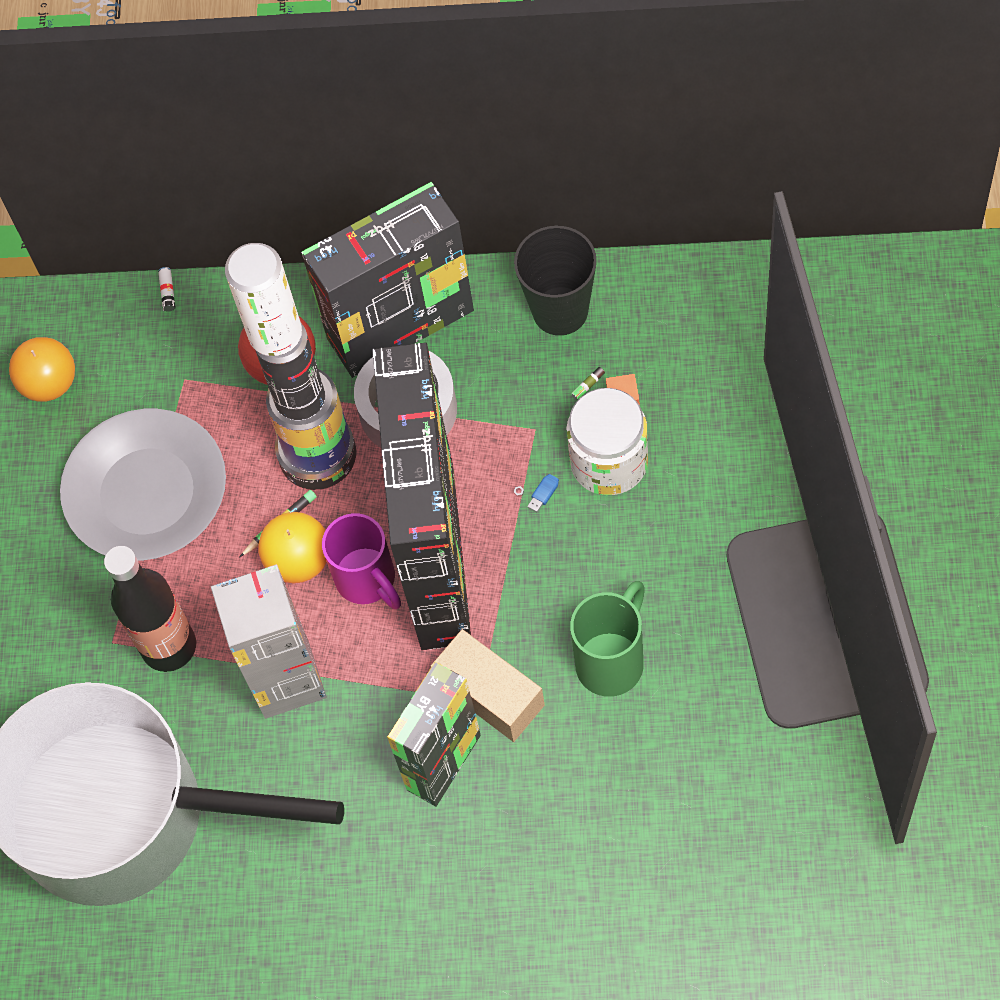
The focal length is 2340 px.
The can at 263,299 from the monitor at 829,563, distance in m?
Answer: about 0.61 m
Which of these two is further from the camera: the can at 263,299, the cup at 557,277?
Answer: the cup
What's the camera's distance to the jar at 607,441 in m?
Answer: about 2.41 m
What's the 3D distance point 353,528 to the jar at 607,441 in m?
Answer: about 0.28 m
Depth reading at point 838,705 in m?
Answer: about 2.37 m
I wonder if point 461,213 is further away from the camera than point 542,249.
Answer: yes
Which is the more distant of the monitor at 829,563 and point 516,241?
Answer: point 516,241
